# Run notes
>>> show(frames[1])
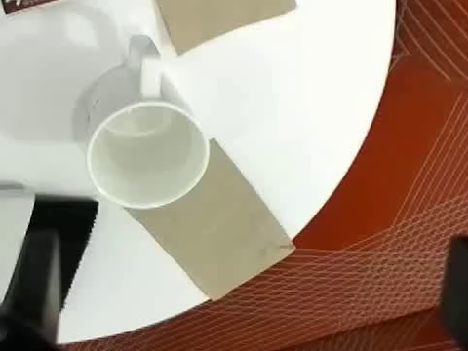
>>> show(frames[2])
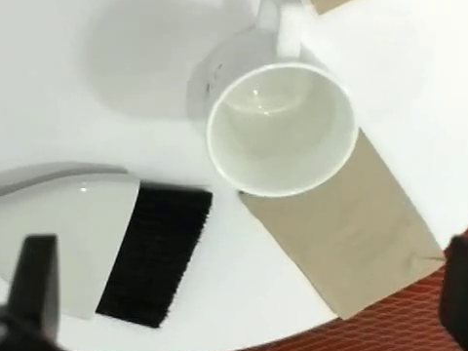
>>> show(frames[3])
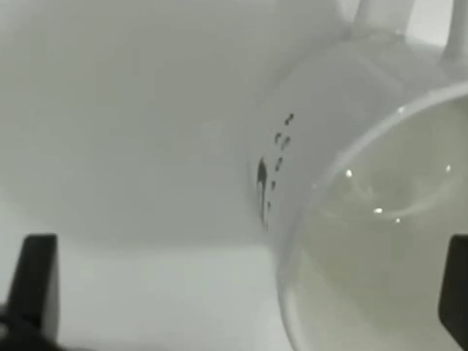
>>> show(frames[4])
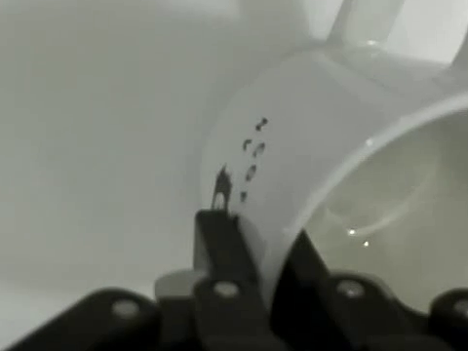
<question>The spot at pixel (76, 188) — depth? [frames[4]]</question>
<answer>22.4 cm</answer>
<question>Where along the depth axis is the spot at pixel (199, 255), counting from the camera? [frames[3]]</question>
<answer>27.0 cm</answer>
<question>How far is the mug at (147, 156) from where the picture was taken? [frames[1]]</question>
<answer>61.2 cm</answer>
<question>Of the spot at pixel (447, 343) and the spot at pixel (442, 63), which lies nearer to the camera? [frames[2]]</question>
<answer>the spot at pixel (442, 63)</answer>
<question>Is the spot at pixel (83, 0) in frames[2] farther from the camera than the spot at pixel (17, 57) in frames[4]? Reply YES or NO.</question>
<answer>YES</answer>
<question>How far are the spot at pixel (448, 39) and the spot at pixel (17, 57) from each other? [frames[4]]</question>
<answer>13.7 cm</answer>
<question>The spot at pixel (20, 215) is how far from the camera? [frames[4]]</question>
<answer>22.2 cm</answer>
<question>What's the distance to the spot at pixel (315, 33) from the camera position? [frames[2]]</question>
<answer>52.9 cm</answer>
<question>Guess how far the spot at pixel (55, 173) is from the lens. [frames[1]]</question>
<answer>63.6 cm</answer>
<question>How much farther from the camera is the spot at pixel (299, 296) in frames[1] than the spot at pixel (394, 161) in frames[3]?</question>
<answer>94.5 cm</answer>
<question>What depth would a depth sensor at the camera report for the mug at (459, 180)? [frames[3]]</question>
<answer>26.7 cm</answer>
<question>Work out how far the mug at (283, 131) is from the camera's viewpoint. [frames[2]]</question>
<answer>53.2 cm</answer>
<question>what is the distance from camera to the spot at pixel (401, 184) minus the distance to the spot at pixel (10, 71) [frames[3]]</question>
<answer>4.2 cm</answer>
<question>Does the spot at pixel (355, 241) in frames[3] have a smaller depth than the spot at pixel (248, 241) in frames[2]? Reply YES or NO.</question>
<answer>YES</answer>
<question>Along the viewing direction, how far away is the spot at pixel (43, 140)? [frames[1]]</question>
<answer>61.3 cm</answer>
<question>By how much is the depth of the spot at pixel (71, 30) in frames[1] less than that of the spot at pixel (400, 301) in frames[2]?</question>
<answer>50.6 cm</answer>
